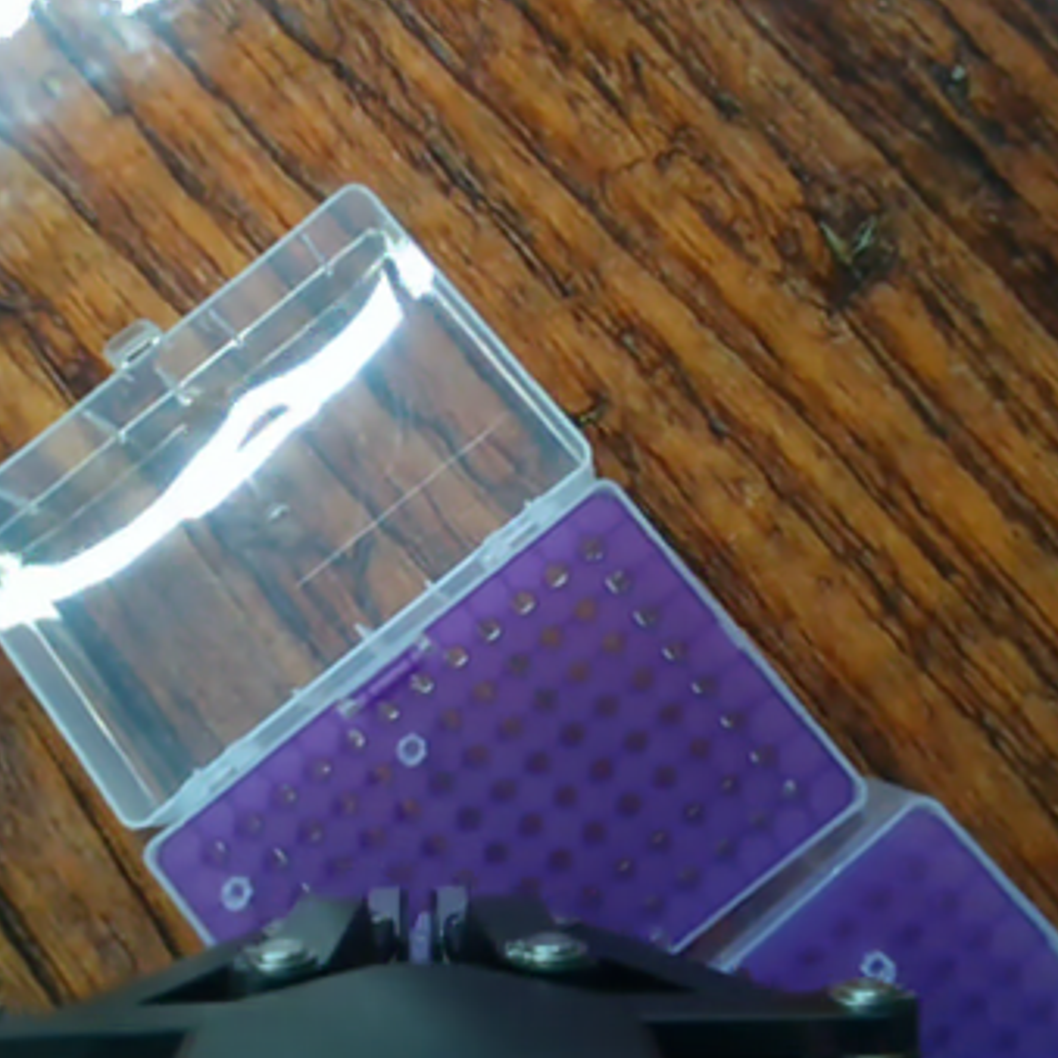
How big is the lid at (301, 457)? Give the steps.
True span ~ 13.6 cm
Opposite edges: (35, 686), (473, 310)
Span in the image = sqrt((473 - 35)**2 + (686 - 310)**2) = 577 px
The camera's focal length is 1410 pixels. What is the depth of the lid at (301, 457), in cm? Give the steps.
Distance = focal length * true span / span in the image = 1410 * 13.6 / 577 = 33.2 cm
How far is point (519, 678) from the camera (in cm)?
28.2
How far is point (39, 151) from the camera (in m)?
0.342
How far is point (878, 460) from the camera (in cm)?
32.6
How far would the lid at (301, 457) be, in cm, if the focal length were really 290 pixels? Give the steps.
Distance = focal length * true span / span in the image = 290 * 13.6 / 577 = 6.8 cm
